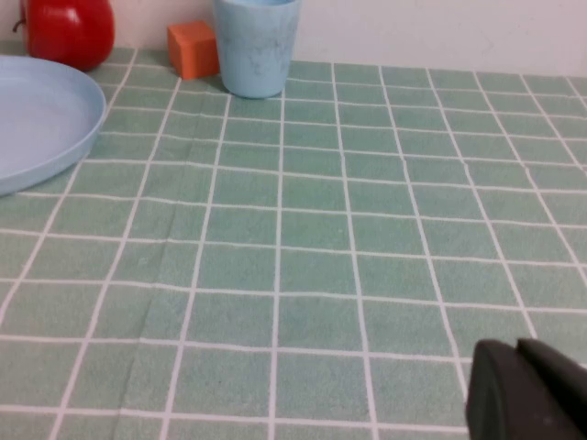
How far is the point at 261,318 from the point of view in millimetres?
305

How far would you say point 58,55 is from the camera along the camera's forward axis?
47.8cm

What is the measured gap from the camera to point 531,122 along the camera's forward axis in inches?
19.66

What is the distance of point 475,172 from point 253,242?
0.636 feet

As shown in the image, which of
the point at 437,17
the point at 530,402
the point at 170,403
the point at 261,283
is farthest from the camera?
the point at 437,17

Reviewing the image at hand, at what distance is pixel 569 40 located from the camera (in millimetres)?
556

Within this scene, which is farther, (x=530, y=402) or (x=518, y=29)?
(x=518, y=29)

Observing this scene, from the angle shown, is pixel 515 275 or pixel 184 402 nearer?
pixel 184 402

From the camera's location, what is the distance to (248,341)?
29.3cm

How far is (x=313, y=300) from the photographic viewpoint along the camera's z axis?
0.32 m

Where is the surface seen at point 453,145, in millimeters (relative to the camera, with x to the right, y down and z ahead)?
(139, -67, 461)

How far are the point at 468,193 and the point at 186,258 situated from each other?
0.699ft

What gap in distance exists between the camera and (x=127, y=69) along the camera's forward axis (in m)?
0.51

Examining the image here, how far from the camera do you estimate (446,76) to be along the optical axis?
556 mm

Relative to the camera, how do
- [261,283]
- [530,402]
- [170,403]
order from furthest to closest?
1. [261,283]
2. [170,403]
3. [530,402]

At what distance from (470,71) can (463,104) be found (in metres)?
0.07

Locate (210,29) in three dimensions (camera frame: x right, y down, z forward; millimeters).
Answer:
(-70, -183, 517)

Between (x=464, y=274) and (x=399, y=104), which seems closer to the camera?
(x=464, y=274)

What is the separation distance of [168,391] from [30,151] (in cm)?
23.3

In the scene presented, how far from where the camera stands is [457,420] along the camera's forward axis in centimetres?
27.0

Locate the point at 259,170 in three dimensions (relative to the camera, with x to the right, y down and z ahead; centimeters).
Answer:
(-2.0, -4.1, 41.1)

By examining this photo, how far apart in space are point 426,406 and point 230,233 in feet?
0.52

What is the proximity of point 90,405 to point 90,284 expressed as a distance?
0.08 meters
